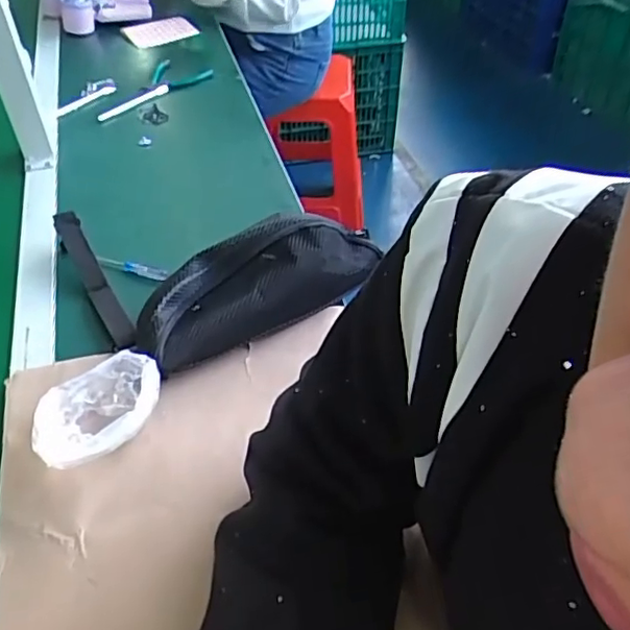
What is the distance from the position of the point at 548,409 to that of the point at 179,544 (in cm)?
32.2

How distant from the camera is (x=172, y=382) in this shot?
0.572m

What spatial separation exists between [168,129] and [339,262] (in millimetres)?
427

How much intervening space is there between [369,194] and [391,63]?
438mm

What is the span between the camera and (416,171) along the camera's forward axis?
7.325 ft

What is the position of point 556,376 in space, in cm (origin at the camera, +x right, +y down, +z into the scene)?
(9.3, 2.4, 24.3)

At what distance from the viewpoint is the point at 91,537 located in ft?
1.537

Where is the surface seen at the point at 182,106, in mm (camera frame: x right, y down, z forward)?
(-208, -326, 986)

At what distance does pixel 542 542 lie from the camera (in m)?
0.262

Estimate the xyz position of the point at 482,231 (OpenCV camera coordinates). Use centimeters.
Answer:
(7.1, -3.6, 26.9)

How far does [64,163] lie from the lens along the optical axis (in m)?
0.835

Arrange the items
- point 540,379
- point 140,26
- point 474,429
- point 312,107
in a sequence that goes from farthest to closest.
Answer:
point 312,107 > point 140,26 > point 474,429 > point 540,379

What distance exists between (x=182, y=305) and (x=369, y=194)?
171.4 cm

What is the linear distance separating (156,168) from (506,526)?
2.420ft

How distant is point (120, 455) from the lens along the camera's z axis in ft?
1.693

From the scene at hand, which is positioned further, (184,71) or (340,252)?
(184,71)

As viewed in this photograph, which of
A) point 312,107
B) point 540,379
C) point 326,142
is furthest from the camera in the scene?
point 326,142

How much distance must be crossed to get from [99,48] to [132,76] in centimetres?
8.1

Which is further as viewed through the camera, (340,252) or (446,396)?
(340,252)

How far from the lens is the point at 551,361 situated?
24.4 cm

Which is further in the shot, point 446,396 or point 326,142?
point 326,142

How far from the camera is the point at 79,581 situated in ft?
1.462

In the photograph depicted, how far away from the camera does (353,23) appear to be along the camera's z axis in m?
1.979
